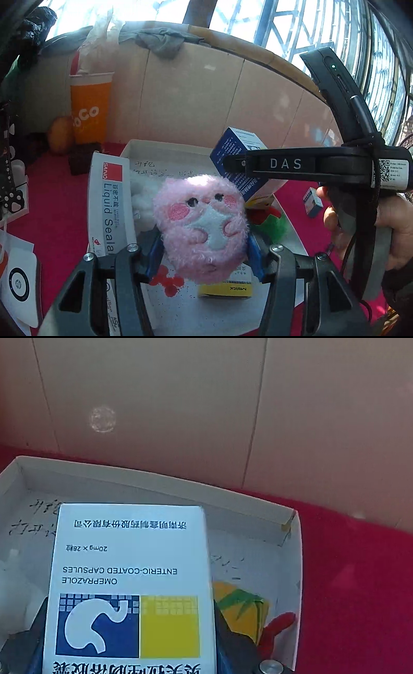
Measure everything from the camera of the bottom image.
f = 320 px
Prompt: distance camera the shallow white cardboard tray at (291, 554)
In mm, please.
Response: The depth is 231 millimetres.

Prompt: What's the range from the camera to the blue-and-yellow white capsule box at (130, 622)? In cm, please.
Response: Maybe 9 centimetres.

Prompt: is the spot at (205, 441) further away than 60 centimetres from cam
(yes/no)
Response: no

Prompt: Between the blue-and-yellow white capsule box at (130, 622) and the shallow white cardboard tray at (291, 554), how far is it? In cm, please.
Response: 17 centimetres or so.

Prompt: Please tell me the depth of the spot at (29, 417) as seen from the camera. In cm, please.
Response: Its depth is about 29 centimetres.

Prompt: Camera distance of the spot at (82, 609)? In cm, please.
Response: Depth: 8 centimetres.

